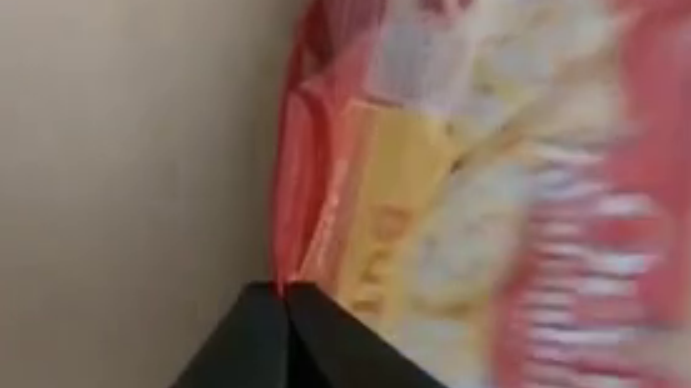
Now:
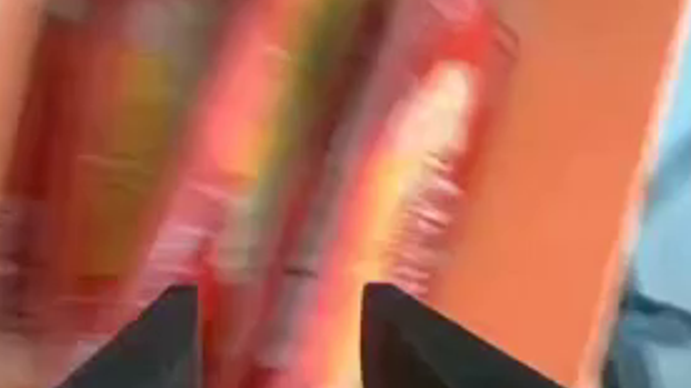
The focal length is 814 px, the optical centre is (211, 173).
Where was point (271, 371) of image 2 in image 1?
out of view
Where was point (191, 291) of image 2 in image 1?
on the gripper
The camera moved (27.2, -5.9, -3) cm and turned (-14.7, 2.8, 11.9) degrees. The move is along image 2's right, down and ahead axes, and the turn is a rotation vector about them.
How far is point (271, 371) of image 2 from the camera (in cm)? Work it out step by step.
In image 1: out of view, so can't triangulate
Estimated depth ~ 20.6 cm
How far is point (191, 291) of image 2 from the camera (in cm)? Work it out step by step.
In image 1: it moves with the camera, so can't triangulate
Estimated depth ~ 10.3 cm
